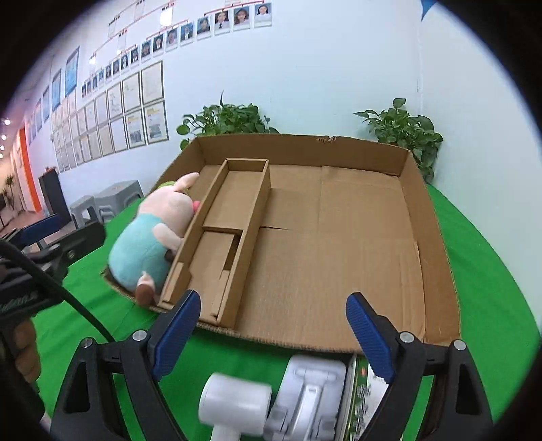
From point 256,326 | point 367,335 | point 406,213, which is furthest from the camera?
point 406,213

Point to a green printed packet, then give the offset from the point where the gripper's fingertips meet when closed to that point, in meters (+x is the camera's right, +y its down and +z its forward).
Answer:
[361,397], offset (0.076, 0.108, -0.001)

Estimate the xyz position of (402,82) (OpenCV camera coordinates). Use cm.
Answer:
(71.2, -82.6, 75.3)

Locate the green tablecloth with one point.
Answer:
(491, 257)

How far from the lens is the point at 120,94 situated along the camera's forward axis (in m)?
1.144

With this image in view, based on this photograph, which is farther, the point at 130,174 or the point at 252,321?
the point at 130,174

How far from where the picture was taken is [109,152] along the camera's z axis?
1512 millimetres

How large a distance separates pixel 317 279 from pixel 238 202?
0.502 feet

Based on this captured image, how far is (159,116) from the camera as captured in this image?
48.23 inches

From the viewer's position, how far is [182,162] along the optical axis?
37.7 cm

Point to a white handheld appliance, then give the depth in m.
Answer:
(237, 403), 0.124 m

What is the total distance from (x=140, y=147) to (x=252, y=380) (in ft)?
6.176

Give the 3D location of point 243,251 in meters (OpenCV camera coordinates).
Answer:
(-0.036, 0.023, 0.247)

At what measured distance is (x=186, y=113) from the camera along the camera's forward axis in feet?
3.863

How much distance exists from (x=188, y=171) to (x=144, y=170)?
1547 millimetres

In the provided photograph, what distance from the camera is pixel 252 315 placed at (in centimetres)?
23.4

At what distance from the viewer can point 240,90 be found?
3.376 ft

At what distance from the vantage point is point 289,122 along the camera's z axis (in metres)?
1.083

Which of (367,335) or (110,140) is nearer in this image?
(367,335)

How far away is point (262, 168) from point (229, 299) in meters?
0.216
